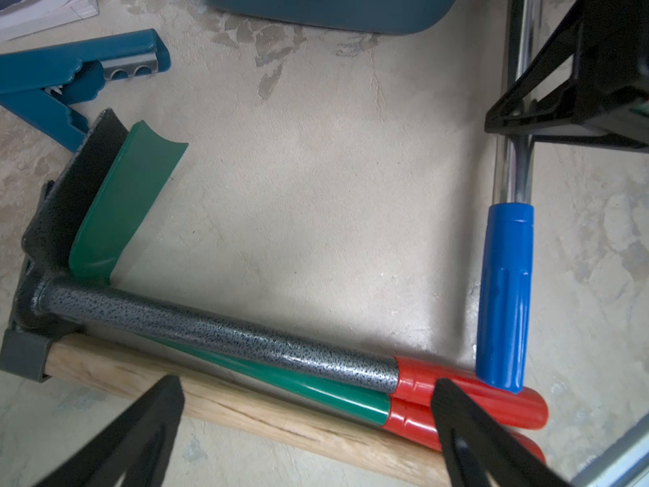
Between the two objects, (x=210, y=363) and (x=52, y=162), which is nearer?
(x=210, y=363)

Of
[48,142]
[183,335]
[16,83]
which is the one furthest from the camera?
[48,142]

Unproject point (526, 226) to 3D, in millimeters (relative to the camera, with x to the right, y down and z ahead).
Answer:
(132, -11, 186)

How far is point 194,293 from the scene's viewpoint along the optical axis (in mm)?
210

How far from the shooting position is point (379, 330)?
21.7cm

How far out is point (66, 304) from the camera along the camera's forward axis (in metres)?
0.15

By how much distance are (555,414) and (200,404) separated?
263 mm

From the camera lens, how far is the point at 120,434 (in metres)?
0.07

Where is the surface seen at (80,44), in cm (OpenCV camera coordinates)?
(-18.5, -14.2, 19.4)

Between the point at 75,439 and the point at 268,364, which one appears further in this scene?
the point at 75,439

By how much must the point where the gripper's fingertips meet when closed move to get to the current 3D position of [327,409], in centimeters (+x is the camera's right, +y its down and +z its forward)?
(0.7, 6.9, 11.2)

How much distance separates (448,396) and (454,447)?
0.01 meters

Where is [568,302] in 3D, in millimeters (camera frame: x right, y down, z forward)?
(193, 43, 227)

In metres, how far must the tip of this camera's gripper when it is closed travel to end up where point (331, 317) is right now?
0.12

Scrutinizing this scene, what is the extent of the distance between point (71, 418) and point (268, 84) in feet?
0.95

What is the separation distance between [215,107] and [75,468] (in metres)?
0.23

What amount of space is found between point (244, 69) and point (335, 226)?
14.9 cm

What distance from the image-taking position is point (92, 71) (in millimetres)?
206

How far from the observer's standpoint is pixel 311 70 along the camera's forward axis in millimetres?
231

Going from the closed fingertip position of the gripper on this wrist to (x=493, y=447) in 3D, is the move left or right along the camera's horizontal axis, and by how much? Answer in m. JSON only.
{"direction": "right", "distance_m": 0.046}

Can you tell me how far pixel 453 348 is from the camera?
0.22 m

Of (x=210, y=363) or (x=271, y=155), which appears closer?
(x=210, y=363)

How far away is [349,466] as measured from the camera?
0.21m

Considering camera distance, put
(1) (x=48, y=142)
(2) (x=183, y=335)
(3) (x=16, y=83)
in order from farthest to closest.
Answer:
(1) (x=48, y=142) → (3) (x=16, y=83) → (2) (x=183, y=335)

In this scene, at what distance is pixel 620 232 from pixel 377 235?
0.20 meters

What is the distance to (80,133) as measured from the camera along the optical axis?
195 mm

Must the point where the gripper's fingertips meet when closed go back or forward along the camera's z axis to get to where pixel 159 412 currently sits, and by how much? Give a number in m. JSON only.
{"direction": "back", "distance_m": 0.017}
